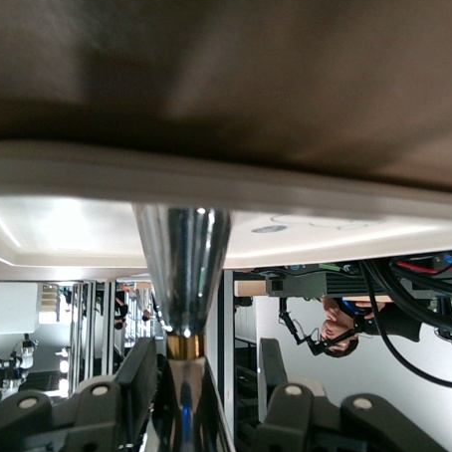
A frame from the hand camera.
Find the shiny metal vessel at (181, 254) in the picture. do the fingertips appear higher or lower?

lower

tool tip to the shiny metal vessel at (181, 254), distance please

approx 0.066 metres

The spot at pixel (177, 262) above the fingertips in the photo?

yes

